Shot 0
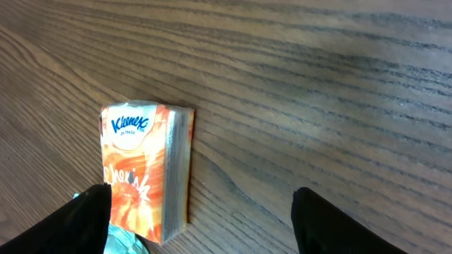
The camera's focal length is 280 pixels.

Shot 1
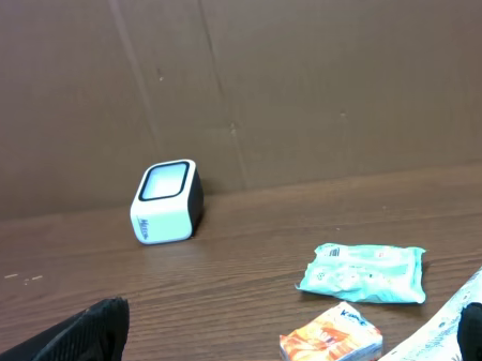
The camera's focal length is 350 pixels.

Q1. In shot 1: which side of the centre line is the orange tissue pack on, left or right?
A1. right

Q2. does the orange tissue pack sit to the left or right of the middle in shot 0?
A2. left

